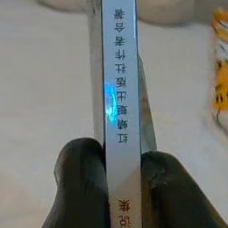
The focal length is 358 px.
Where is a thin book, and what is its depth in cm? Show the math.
Location: (119, 62)
Edges: (100, 141), (140, 139)
Apparent size = √((140 - 100)² + (141 - 139)²) = 40 px
Actual size ≈ 1.0 cm
Depth = focal length × actual size / apparent size = 358 × 1.0 / 40 = 8.9 cm
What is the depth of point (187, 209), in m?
0.069
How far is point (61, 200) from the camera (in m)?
0.073
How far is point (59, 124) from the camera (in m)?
0.454
